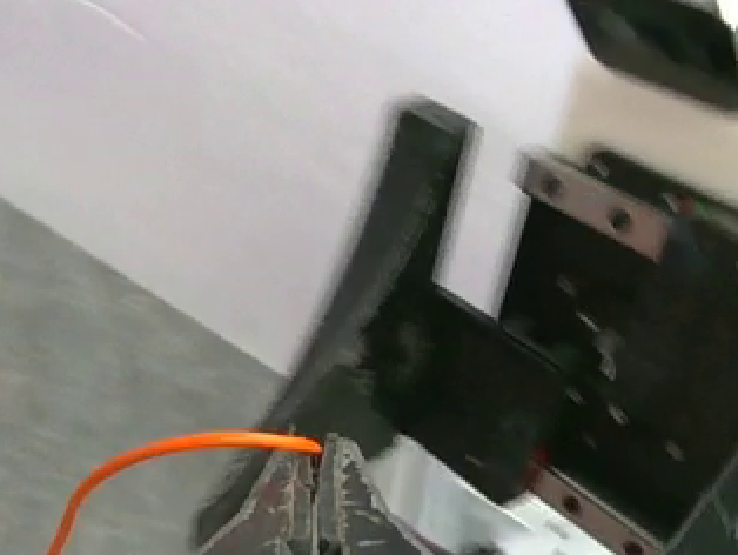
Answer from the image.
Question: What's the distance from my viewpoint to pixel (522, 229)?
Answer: around 242 mm

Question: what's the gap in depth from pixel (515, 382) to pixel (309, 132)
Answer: around 493 mm

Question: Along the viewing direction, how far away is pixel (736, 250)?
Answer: around 195 mm

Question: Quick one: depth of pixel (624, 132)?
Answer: around 218 mm

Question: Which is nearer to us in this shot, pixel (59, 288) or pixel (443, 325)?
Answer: pixel (443, 325)

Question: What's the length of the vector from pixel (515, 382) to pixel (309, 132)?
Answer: around 520 mm

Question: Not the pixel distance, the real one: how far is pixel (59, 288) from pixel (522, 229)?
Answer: around 546 mm

